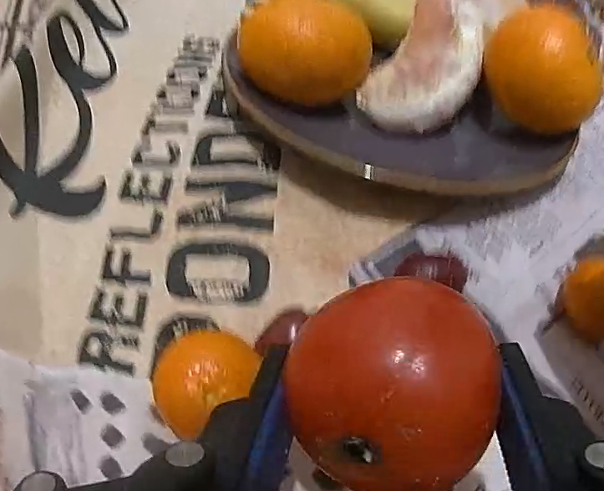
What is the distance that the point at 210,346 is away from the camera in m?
0.153

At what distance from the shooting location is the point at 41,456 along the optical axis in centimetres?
15.1

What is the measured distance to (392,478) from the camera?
0.091 metres

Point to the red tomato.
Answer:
(393, 391)

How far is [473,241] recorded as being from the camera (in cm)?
21.1

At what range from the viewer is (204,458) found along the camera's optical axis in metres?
0.081

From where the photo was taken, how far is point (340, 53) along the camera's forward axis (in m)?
0.224

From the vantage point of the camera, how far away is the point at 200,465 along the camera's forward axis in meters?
0.079

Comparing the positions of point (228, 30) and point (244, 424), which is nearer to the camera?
point (244, 424)

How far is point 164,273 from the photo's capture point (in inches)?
7.77

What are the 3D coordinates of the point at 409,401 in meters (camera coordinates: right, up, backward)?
(0.019, -0.028, -0.088)

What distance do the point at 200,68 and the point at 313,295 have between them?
15.3 cm

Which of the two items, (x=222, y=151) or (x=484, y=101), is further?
(x=484, y=101)

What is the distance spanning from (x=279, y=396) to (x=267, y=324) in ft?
0.275

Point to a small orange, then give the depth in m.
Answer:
[200, 395], 0.142 m

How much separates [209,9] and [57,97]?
126 millimetres

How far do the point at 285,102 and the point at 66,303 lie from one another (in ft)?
0.439

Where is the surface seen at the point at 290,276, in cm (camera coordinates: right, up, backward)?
(-0.5, -1.2, -19.9)

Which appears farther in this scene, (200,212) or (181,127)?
(181,127)
